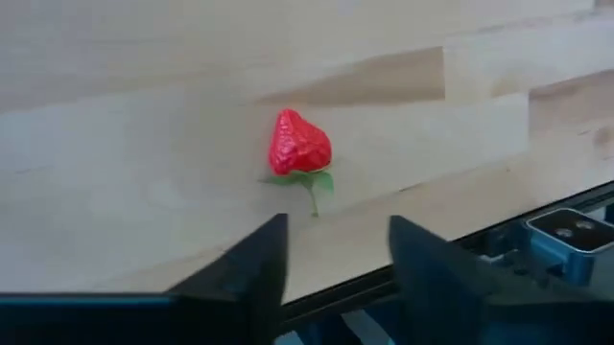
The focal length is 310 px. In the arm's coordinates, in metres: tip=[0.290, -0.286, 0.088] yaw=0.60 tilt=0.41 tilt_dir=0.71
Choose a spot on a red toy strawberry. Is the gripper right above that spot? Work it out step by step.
Red toy strawberry: pixel (299, 144)
Going straight down, the gripper lands at: (276, 174)
Offset right in the picture ≈ 0.006 m
Offset up in the picture ≈ 0.020 m
Picture right, in the arm's axes = (cos(yaw), sin(yaw)) = (cos(0.60), sin(0.60)) = (0.825, 0.565)
Picture up, in the arm's axes = (-sin(yaw), cos(yaw)) = (-0.565, 0.825)
Move = offset right · picture right + offset up · picture up = 0.006 · (0.825, 0.565) + 0.020 · (-0.565, 0.825) = (-0.006, 0.020) m
New position = tip + move = (0.290, -0.286) + (-0.006, 0.020) = (0.284, -0.266) m
Length of the move = √((-0.006)² + 0.020²) = 0.021 m
Lined up (within 0.02 m)? 0.021 ≥ 0.02, so no
